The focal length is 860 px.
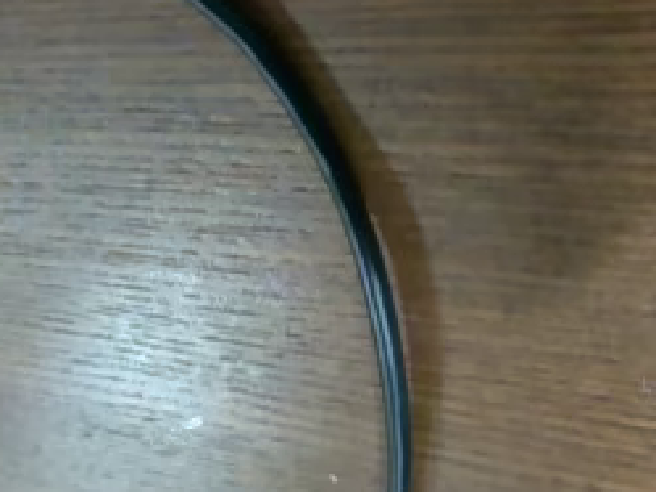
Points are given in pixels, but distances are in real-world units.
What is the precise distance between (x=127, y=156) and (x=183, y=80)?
2.1cm

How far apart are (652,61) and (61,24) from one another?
0.096m

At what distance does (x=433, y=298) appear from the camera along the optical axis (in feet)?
0.461

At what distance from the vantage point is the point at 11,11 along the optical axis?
0.497 ft

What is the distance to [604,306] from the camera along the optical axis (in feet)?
0.419

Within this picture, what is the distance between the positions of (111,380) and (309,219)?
6.8cm

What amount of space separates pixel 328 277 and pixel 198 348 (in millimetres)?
36

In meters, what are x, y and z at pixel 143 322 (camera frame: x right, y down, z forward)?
(-0.037, 0.015, 0.172)

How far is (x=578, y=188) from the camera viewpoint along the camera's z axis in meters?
0.121

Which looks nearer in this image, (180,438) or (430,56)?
(430,56)

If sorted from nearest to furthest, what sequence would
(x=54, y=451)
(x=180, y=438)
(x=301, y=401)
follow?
(x=301, y=401) < (x=180, y=438) < (x=54, y=451)

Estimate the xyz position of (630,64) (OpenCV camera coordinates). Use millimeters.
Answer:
(40, -24, 111)

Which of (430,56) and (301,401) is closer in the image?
(430,56)

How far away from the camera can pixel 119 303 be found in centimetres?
17.3

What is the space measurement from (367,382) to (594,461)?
42mm

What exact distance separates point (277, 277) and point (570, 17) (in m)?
0.067

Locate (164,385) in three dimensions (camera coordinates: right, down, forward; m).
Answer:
(-0.034, 0.029, 0.178)

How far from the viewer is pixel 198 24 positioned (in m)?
0.137

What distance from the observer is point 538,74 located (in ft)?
0.384

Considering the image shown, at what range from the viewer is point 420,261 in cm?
13.8

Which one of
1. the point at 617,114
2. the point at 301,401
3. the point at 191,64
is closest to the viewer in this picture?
the point at 617,114

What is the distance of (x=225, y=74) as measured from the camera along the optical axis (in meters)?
0.138
